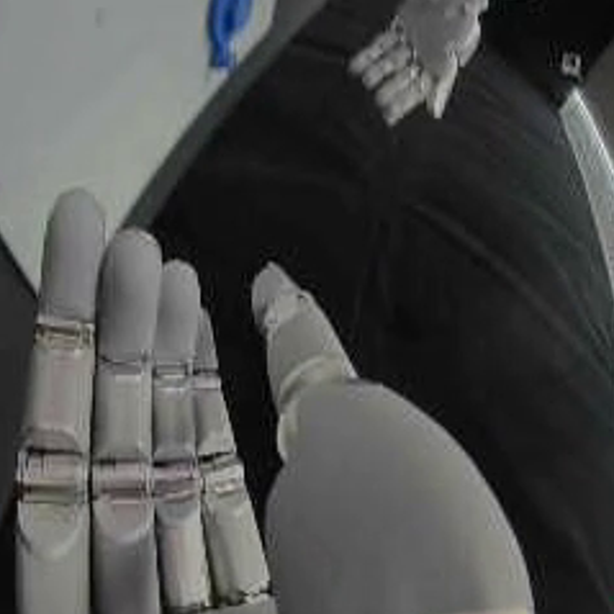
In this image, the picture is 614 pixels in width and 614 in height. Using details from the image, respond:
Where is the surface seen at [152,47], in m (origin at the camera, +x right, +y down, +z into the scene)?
(-0.099, -0.148, 0.206)

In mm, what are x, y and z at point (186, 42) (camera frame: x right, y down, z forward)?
(-90, -175, 247)

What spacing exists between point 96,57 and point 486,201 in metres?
1.44

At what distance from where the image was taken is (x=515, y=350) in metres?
1.02

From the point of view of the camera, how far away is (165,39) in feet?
0.71

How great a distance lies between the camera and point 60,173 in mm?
167

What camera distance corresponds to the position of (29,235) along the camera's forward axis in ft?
0.51

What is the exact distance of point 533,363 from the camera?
104.1 cm

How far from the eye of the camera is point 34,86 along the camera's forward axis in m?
0.12

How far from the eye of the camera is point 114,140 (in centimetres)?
20.9

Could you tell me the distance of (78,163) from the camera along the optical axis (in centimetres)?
18.0

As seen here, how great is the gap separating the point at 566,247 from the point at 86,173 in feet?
6.49

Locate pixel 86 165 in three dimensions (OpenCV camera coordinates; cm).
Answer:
(-13.5, -7.8, 18.9)

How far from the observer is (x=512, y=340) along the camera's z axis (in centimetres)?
104.0
